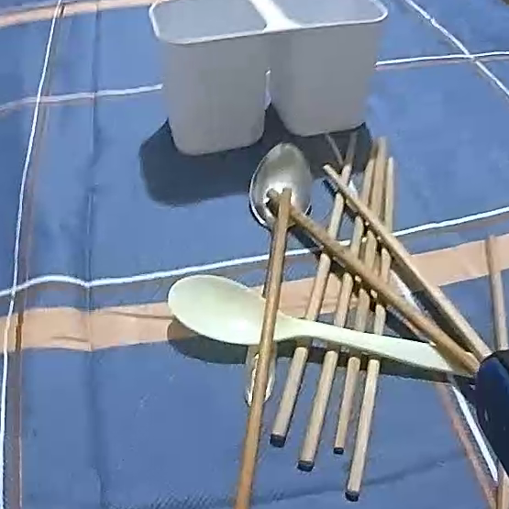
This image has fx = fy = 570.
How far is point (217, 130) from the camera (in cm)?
37.9
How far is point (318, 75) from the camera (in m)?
0.37
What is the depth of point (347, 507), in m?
0.21
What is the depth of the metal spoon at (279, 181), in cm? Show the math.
Physical span: about 4.2 cm
Edges: (249, 196), (310, 168)
Span in the image = sqrt((310 - 249)^2 + (196 - 168)^2) = 67 px
Depth = focal length * physical span / span in the image = 570 * 4.2 / 67 = 35.7 cm
